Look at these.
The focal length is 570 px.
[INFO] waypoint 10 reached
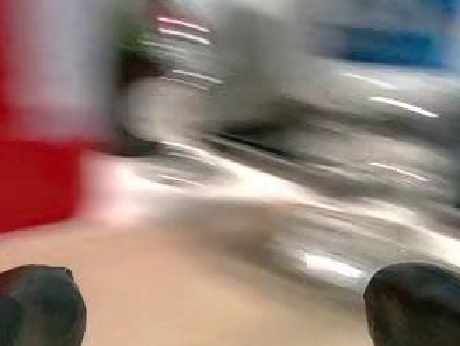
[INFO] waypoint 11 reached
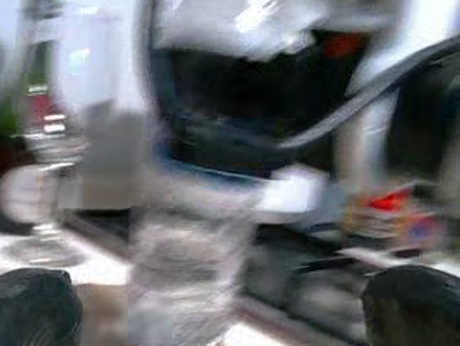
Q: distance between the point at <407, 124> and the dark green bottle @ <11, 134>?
33.7 centimeters.
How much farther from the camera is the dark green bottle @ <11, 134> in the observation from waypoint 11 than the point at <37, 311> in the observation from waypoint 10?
36.8 centimeters.
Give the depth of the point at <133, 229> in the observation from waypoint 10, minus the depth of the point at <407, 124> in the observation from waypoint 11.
12.2 centimeters.
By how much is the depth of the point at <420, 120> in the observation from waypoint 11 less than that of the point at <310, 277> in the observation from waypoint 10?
7.6 centimeters.
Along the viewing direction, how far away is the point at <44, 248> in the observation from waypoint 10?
28.2 centimeters.
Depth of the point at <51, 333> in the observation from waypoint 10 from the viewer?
8.0 centimeters.
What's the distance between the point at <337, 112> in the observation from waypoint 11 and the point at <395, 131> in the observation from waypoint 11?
2.1 centimeters.
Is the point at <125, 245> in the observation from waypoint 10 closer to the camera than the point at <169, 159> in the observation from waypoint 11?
No.
